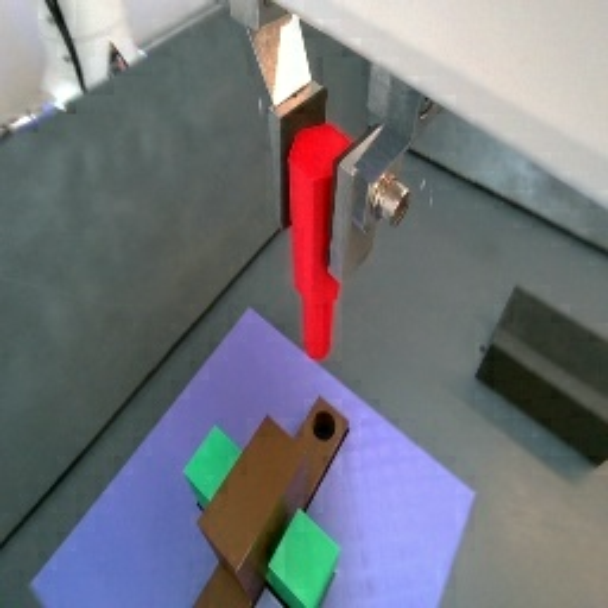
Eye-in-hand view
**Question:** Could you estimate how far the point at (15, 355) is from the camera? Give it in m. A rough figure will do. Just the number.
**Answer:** 0.32

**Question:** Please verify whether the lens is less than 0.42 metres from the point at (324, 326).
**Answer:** yes

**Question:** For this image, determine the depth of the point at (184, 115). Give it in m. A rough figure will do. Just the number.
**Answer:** 0.42

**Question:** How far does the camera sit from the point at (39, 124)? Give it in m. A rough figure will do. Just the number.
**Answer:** 0.34

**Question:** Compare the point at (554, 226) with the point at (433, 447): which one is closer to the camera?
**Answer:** point at (433, 447)

